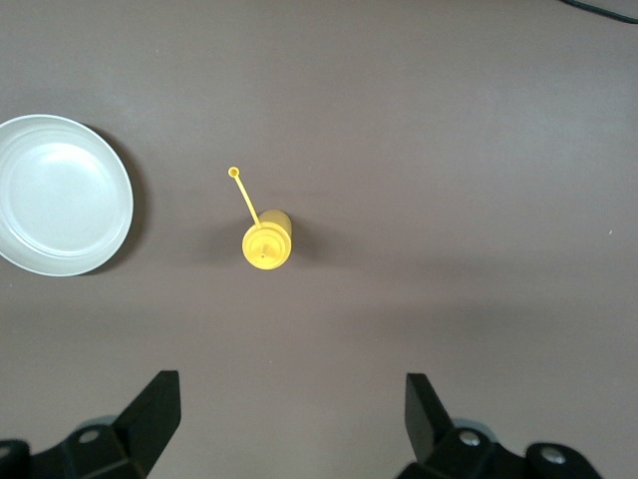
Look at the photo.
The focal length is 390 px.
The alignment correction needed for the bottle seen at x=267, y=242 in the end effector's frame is 3.8 centimeters left and 3.5 centimeters up.
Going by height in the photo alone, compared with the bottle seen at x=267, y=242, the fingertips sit lower.
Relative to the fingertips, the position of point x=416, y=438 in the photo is lower.
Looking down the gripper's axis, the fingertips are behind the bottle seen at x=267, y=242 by 20.7 centimeters.
